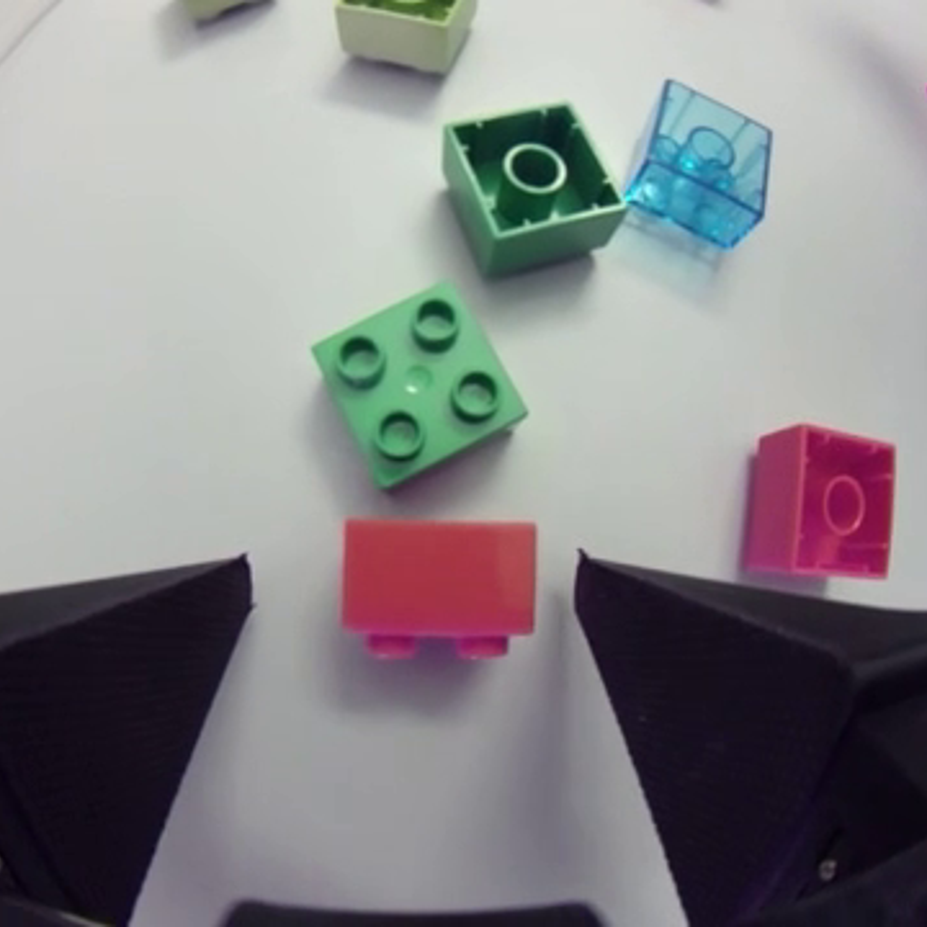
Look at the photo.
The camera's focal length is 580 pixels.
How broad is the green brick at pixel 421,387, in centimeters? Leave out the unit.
3.1
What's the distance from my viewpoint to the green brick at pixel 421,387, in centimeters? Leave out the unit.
11.0
